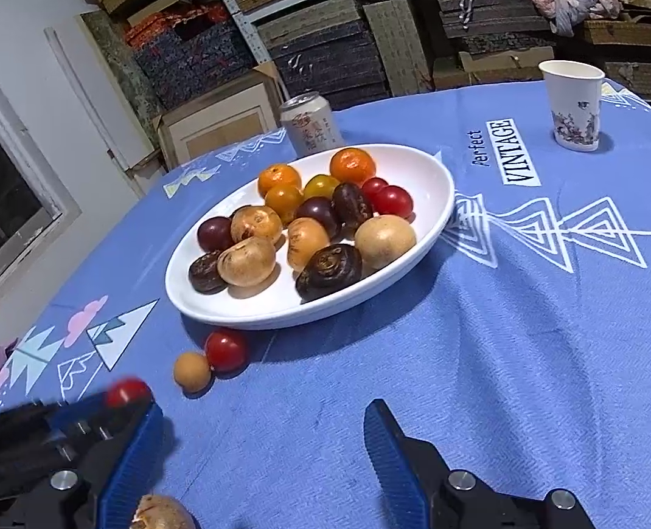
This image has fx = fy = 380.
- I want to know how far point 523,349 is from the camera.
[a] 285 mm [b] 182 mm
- b
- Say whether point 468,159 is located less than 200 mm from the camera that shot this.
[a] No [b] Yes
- a
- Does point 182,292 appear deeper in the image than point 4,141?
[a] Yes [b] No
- b
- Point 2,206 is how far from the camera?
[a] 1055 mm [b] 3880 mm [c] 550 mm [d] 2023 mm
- a
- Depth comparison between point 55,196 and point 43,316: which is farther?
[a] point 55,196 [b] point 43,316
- a
